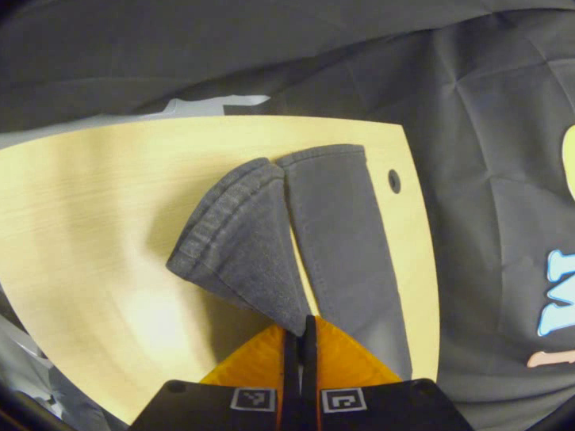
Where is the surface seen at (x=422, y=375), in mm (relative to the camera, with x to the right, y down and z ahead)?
(436, 615, 598)

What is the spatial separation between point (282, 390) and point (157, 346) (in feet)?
0.738

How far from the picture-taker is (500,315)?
61.5 centimetres

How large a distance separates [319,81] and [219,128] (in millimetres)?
1112

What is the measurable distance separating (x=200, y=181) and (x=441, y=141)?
850 millimetres

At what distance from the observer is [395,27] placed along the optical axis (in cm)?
69.1

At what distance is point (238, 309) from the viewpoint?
286 millimetres

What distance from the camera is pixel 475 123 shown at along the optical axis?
645mm

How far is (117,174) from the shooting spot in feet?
0.726

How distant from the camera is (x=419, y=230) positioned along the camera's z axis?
0.632 metres

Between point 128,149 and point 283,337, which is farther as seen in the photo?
point 128,149

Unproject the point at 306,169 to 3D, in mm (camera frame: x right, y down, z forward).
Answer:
(29, -79, 379)

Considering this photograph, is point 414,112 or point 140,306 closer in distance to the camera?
point 140,306

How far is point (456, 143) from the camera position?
715 millimetres

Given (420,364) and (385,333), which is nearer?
(385,333)

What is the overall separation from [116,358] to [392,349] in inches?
21.71

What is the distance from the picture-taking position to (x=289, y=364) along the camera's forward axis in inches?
3.41
